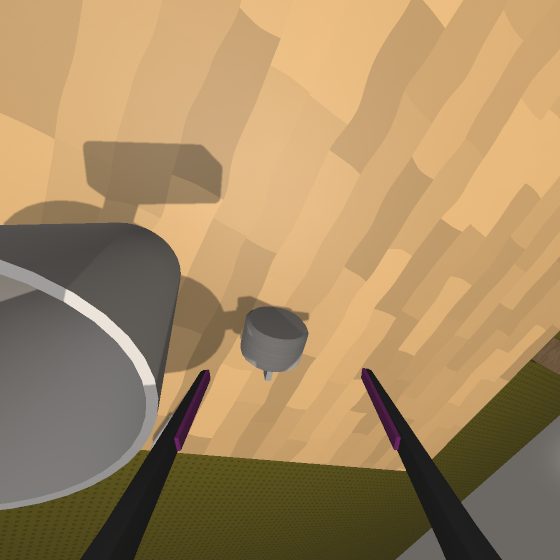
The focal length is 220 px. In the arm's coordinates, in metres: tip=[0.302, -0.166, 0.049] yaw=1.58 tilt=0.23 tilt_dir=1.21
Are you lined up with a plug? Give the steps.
Plug: pixel (273, 339)
Going straight down, the gripper lands at: (281, 359)
Offset right in the image ≈ -0.004 m
Offset up in the image ≈ 0.013 m
Image right, in the arm's axes = (cos(yaw), sin(yaw)) = (cos(1.58), sin(1.58)) = (-0.009, 1.000)
Image up, in the arm's axes = (-sin(yaw), cos(yaw)) = (-1.000, -0.009)
Move = offset right × image right + offset up × image up = -0.004 × (-0.009, 1.000) + 0.013 × (-1.000, -0.009) = (-0.013, -0.004) m
New position = tip + move = (0.302, -0.166) + (-0.013, -0.004) = (0.289, -0.170) m
Distance to move = √((-0.013)² + (-0.004)²) = 0.014 m
Lined up (within 0.02 m)? 0.014 < 0.02, so yes
